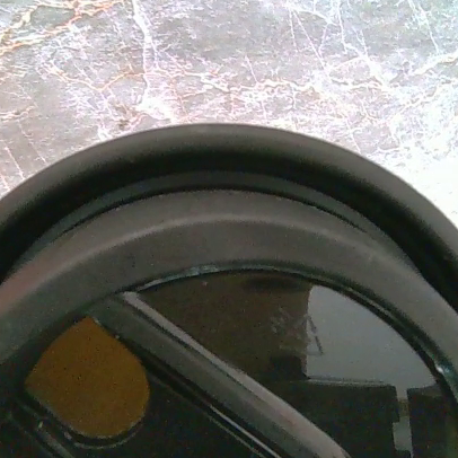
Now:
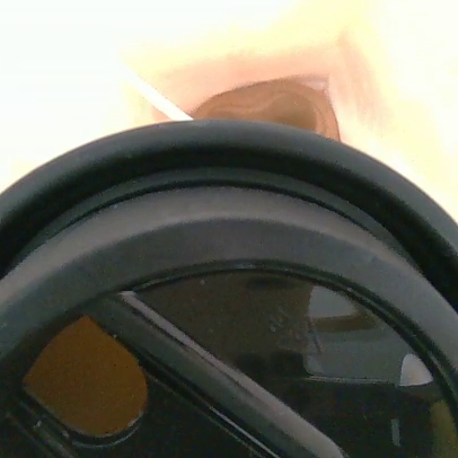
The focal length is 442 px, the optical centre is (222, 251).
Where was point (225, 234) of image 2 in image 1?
moved
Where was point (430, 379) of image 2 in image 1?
moved
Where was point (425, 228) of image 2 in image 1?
on the gripper
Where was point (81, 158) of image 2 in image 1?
moved
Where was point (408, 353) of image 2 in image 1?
moved
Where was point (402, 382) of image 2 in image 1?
moved
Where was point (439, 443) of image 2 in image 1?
on the gripper
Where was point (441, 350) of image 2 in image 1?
on the gripper
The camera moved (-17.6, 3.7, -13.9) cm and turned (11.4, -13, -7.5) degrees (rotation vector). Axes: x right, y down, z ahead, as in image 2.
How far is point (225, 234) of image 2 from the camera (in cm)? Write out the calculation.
Match in image 1: it moved, so can't triangulate
Depth ≈ 4.9 cm
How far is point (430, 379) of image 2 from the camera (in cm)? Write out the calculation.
Match in image 1: it moved, so can't triangulate
Depth ≈ 5.6 cm
